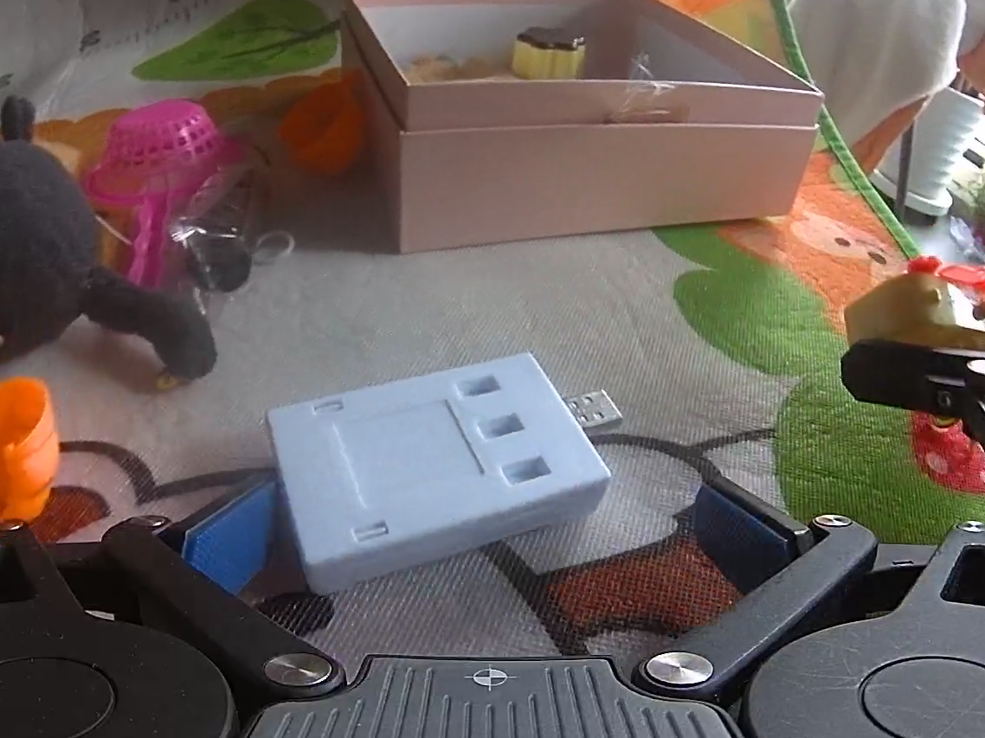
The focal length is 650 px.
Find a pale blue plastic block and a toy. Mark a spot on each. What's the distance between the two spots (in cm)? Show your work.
Pale blue plastic block: pixel (439, 468), depth ≈ 13.9 cm
Toy: pixel (919, 312), depth ≈ 15.9 cm
Offset in the image plane ≈ 14.1 cm
Depth offset = 15.9 - 13.9 = 2.0 cm
Total distance = √(offset in the image plane² + depth offset²) = √(14.1² + 2.0²) = 14.2 cm
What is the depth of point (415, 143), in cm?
22.0
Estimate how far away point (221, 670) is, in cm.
6.3
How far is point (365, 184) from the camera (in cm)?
28.6
